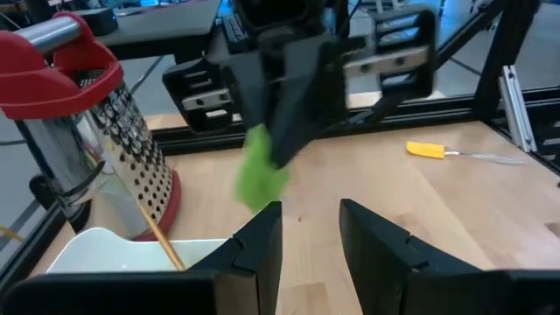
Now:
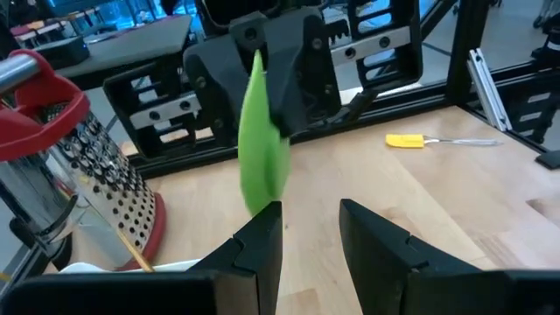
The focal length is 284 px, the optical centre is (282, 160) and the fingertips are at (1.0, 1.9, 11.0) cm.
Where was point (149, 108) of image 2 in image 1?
[195, 96]
